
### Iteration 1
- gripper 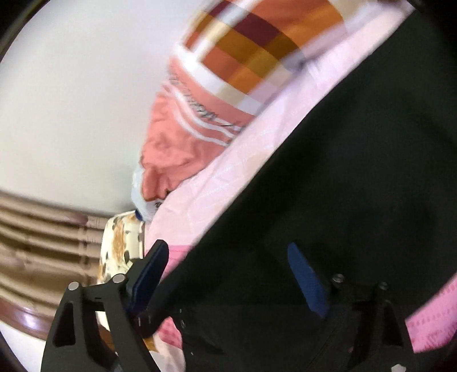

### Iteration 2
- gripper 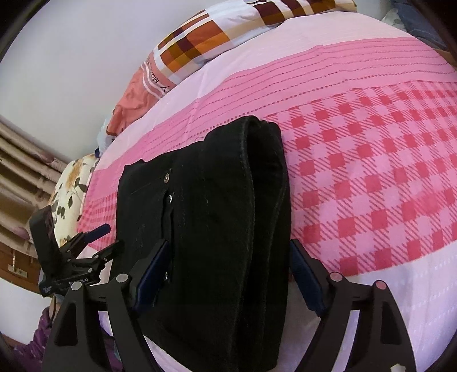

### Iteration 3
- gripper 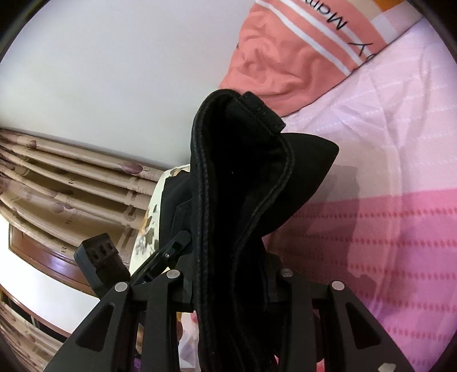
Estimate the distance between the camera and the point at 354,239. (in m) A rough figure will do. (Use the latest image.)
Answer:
approximately 0.11 meters
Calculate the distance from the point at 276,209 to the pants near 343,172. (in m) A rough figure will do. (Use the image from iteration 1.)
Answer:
approximately 0.08 meters
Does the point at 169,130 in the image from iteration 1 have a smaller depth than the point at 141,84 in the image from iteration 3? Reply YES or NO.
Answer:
YES
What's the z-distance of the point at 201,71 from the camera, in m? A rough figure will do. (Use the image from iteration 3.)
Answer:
approximately 0.35 meters
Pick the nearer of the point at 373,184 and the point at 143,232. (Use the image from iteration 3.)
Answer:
the point at 373,184
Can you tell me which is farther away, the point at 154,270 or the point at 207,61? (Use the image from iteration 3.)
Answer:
the point at 207,61
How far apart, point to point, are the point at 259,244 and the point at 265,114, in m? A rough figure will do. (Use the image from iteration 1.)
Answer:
approximately 0.17 meters
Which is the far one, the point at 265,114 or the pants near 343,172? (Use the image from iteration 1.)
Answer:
the point at 265,114
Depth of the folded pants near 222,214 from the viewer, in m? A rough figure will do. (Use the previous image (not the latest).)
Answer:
approximately 0.11 meters
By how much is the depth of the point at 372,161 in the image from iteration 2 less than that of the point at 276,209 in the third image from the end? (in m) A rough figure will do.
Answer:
0.08 meters
